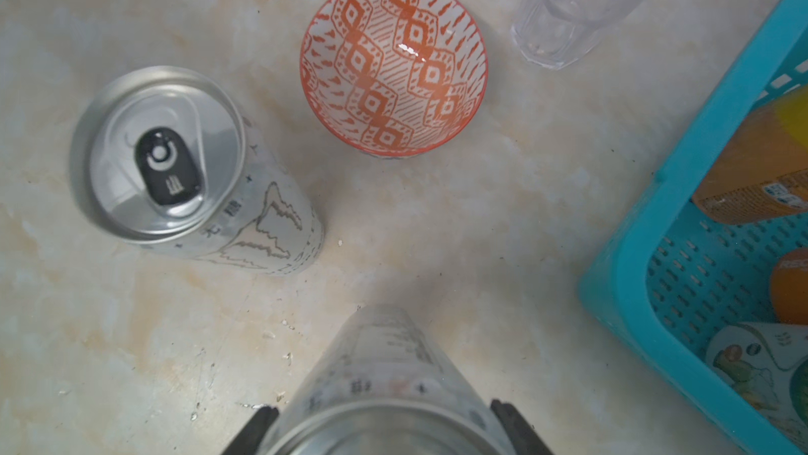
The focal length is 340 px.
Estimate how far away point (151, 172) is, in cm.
9.9
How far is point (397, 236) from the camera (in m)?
0.245
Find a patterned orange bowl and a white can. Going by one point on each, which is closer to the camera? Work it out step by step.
Patterned orange bowl: at (394, 53), depth ~ 24.7 cm
White can: at (179, 182), depth ~ 10.2 cm
Depths: 10.2 < 24.7
Closer to the camera: white can
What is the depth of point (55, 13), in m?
0.277
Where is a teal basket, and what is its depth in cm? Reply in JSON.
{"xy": [677, 279], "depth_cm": 24.1}
